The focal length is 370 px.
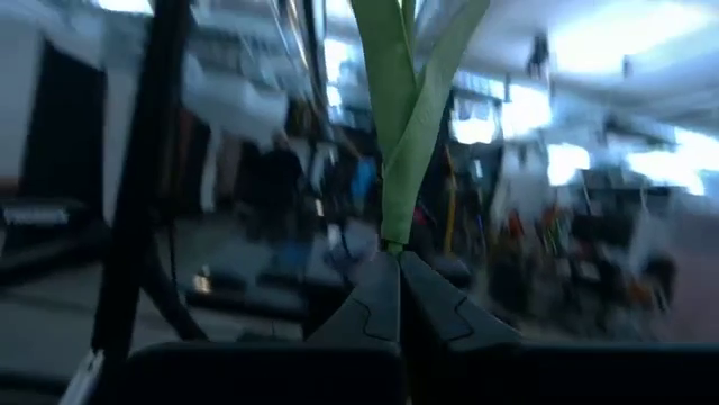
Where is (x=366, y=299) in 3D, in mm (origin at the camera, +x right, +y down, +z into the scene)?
(1, 19, 73)

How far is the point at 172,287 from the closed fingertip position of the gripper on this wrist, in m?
0.452

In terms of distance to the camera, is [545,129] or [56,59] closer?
[56,59]

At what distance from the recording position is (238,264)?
1.003 m

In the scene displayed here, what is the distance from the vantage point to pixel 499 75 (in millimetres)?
4558

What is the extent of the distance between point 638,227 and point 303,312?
474.6cm

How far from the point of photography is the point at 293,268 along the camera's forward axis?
1.023 meters

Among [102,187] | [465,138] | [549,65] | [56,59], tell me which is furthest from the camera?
[465,138]

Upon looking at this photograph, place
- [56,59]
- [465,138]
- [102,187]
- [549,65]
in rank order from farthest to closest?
1. [465,138]
2. [549,65]
3. [102,187]
4. [56,59]

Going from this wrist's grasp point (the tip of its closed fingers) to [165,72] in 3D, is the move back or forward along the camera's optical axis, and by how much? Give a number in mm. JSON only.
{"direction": "forward", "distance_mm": 324}

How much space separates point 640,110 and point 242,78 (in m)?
4.741

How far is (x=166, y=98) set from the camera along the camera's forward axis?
0.436m

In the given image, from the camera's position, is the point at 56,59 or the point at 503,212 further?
the point at 503,212

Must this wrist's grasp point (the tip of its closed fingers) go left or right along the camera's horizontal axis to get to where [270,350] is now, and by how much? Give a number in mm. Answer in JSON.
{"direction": "left", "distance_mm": 20}

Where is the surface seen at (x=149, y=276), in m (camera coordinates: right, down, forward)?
(-0.269, 0.090, 0.454)

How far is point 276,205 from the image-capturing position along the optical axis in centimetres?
420.3

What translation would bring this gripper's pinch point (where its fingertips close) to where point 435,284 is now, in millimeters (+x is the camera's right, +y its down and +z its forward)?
(5, -1, -28)

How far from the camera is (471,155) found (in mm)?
4653

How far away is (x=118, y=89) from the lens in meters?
3.048

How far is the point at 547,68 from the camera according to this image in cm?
405.0

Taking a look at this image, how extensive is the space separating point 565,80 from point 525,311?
9.101 feet

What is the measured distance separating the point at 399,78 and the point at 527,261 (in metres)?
4.836

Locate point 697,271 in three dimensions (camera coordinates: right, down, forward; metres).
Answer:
(3.751, 0.755, 4.054)

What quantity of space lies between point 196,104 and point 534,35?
385.8 centimetres

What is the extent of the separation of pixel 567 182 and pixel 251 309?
4.539 meters

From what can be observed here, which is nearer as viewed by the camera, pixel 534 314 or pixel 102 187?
pixel 102 187

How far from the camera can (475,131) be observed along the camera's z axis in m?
4.631
